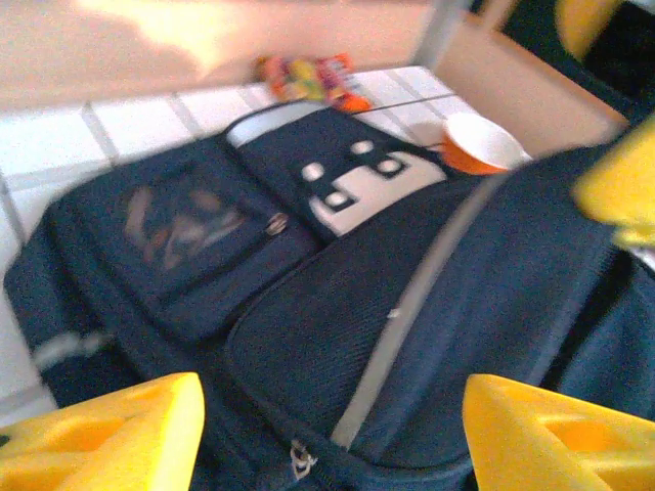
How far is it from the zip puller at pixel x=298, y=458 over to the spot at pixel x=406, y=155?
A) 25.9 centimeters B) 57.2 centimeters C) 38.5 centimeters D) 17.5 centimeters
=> A)
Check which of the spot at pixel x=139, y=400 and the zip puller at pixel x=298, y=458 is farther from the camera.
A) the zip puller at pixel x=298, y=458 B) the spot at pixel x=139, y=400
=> A)
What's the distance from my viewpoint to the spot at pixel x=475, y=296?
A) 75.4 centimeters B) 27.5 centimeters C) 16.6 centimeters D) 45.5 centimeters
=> C)
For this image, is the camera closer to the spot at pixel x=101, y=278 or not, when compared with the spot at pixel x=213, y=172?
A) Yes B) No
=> A)
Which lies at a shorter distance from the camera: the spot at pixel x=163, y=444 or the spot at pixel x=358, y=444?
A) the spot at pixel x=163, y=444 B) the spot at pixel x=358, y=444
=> A)
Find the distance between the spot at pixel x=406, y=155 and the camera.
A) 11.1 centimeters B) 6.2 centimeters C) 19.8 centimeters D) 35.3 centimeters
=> D)
